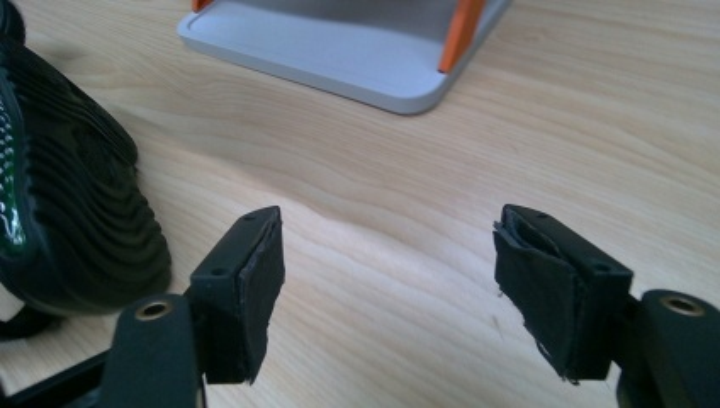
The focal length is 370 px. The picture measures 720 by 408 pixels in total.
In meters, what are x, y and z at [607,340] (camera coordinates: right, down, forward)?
(0.048, 0.026, 0.071)

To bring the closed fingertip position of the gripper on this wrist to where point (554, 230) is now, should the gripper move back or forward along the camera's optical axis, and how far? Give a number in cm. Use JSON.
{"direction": "back", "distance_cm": 2.9}

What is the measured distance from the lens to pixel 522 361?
0.480ft

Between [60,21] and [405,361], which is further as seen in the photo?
[60,21]

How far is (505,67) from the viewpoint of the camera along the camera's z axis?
24.5cm

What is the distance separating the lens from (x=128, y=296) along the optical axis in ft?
0.511

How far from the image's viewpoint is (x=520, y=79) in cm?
23.6

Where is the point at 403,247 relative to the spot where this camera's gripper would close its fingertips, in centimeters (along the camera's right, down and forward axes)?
(1.3, 1.5, 6.9)

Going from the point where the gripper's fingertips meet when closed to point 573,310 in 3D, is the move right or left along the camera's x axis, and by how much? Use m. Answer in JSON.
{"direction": "right", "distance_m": 0.032}

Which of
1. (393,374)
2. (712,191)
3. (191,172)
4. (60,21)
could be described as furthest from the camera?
(60,21)

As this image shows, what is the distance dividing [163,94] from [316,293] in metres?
0.210

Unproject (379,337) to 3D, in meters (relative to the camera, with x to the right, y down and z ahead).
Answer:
(0.009, 0.058, 0.159)

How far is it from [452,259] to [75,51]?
1.260ft

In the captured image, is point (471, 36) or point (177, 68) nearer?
point (471, 36)

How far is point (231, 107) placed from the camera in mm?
260

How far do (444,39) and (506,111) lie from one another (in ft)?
0.229

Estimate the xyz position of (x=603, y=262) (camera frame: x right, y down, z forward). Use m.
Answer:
(0.046, 0.011, 0.070)

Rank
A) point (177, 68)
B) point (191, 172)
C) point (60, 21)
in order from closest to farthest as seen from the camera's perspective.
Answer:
point (191, 172) < point (177, 68) < point (60, 21)

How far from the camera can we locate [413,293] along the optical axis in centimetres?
16.8

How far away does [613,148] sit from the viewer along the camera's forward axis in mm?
196

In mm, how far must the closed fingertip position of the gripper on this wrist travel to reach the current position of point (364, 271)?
70

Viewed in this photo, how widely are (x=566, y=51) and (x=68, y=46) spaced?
42.6cm

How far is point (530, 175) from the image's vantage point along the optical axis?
19.4 centimetres

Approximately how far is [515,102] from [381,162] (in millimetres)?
92

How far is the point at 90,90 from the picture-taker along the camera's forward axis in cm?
29.7

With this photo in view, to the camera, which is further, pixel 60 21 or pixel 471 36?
pixel 60 21
